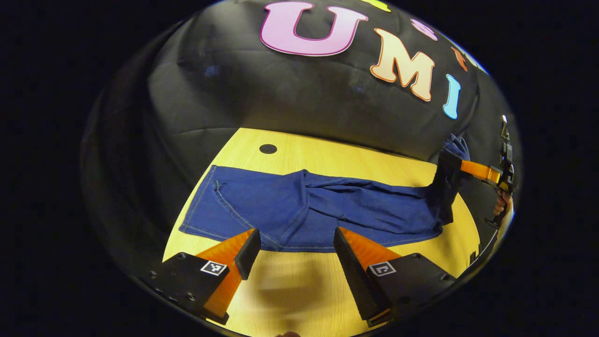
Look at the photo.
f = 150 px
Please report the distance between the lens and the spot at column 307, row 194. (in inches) 12.1
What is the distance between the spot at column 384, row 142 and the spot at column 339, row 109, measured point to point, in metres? 0.248
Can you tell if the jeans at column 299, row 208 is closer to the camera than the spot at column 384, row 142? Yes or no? yes
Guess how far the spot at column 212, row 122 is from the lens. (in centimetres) 48.2
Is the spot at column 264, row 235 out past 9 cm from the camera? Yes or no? yes
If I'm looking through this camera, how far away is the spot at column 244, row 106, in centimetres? 45.8
